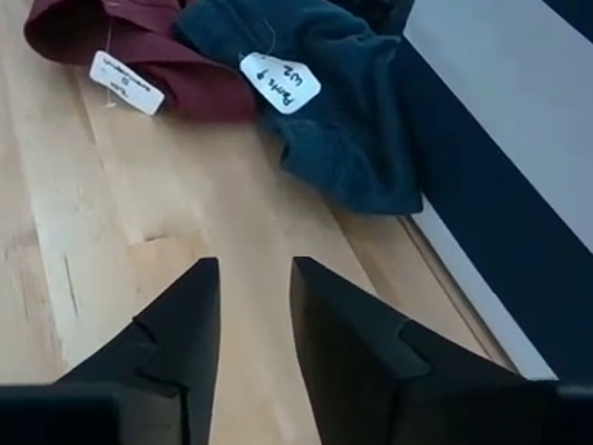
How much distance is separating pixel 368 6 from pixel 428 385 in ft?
1.257

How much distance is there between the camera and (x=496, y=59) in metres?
0.258

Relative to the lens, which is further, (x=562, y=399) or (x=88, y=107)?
(x=88, y=107)

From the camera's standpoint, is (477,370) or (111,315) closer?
(477,370)

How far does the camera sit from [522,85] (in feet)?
0.821

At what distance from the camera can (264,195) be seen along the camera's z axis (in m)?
0.326

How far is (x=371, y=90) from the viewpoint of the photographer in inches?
12.78

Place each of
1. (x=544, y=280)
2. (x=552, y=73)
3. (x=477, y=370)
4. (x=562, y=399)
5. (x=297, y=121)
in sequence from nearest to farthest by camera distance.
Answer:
1. (x=562, y=399)
2. (x=477, y=370)
3. (x=552, y=73)
4. (x=544, y=280)
5. (x=297, y=121)

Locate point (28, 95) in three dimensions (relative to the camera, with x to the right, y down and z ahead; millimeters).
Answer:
(-182, -87, 314)

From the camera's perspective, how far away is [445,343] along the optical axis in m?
0.073

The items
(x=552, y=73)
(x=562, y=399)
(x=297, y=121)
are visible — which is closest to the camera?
(x=562, y=399)

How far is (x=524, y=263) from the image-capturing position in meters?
0.279

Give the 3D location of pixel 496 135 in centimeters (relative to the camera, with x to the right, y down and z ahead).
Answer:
(10.0, -4.5, 27.1)

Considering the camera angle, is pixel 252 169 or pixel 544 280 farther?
pixel 252 169

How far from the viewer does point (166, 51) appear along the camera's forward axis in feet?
1.067

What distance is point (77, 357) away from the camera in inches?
9.18

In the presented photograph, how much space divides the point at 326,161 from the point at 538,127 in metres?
0.107

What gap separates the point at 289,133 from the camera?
301 millimetres

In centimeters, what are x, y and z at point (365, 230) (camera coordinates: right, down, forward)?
(4.2, 0.5, 33.4)

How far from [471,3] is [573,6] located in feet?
0.174

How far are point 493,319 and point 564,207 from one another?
0.087 m

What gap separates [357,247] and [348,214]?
0.026 m

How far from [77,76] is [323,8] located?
0.180 metres
